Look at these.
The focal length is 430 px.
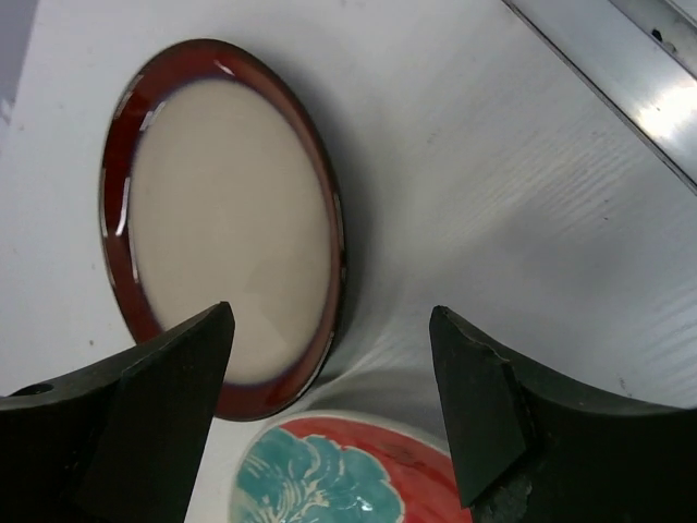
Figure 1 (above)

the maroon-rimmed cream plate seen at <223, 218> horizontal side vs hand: Left
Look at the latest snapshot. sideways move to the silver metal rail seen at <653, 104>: 101 mm right
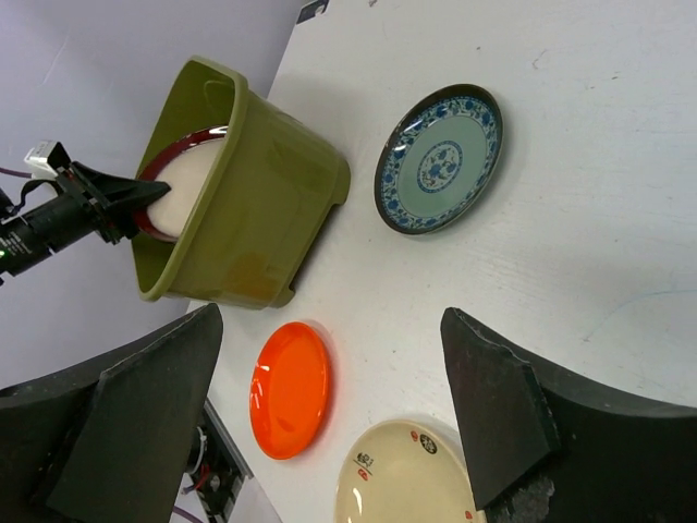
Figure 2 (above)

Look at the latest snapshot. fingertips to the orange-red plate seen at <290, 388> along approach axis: 123 mm
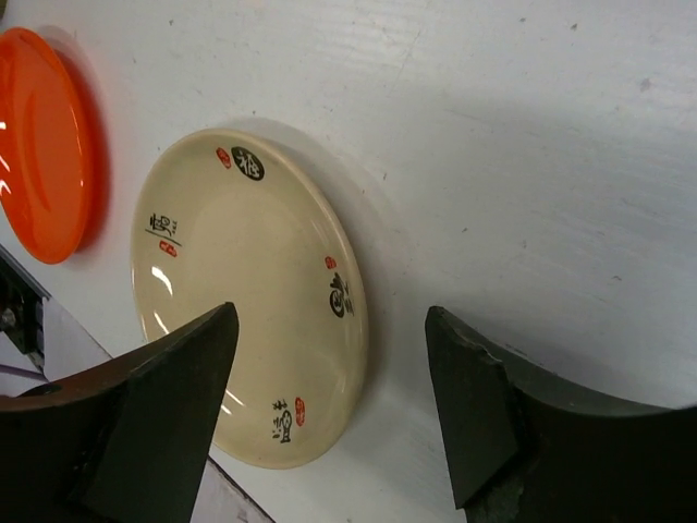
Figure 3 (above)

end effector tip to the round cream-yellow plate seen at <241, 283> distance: 69 mm
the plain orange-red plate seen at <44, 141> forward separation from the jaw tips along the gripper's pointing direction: 170 mm
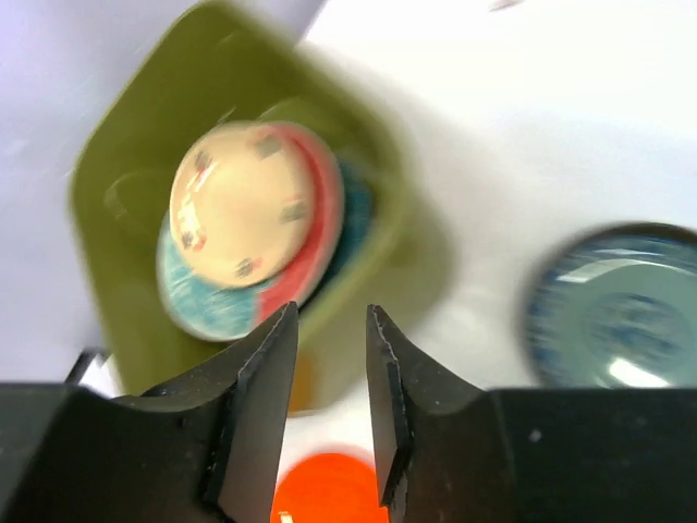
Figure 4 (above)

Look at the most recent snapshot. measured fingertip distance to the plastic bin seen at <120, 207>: 427 mm
